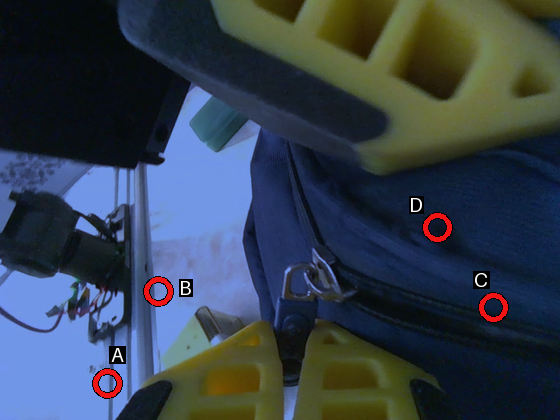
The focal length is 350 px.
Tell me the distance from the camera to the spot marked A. 37.5cm
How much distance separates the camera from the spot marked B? 39.3cm
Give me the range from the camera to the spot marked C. 6.6cm
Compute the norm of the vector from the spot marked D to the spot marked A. 41.9cm
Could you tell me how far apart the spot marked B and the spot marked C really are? 37.9cm
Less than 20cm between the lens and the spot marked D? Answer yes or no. yes
